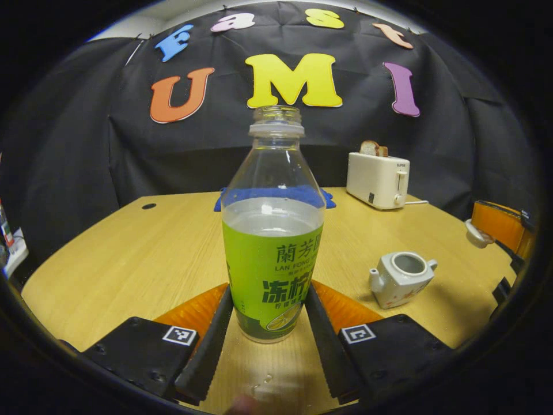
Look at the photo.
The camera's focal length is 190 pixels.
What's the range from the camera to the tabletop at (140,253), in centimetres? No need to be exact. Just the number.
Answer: 25
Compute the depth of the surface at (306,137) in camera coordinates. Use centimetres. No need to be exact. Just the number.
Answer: 55
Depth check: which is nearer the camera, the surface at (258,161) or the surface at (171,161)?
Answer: surface at (258,161)
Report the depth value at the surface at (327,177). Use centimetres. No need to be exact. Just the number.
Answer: 61
